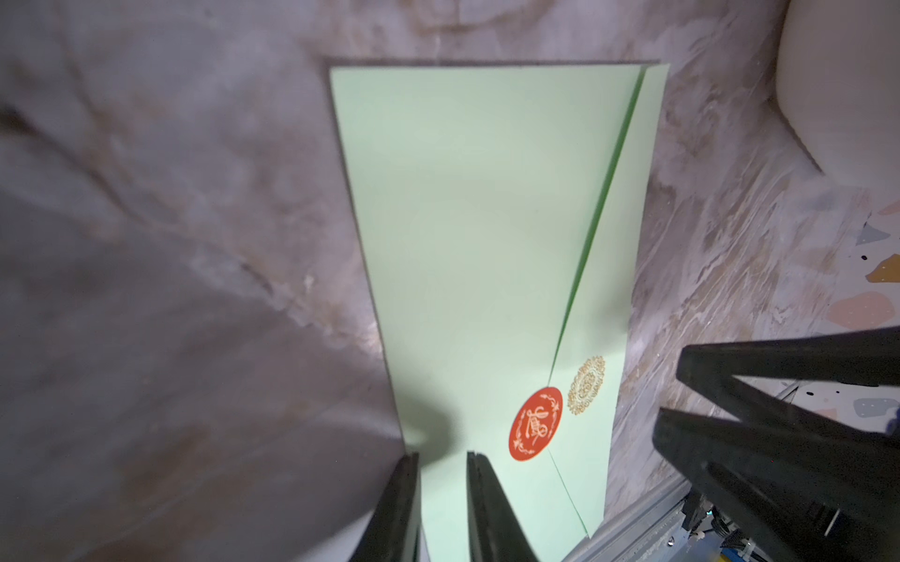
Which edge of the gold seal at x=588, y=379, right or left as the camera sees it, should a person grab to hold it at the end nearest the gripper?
left
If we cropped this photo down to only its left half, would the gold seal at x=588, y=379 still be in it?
no
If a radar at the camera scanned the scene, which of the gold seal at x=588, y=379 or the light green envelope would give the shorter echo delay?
the light green envelope
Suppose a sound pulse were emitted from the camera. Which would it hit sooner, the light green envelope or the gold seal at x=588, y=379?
the light green envelope
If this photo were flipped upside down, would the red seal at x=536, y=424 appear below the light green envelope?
no
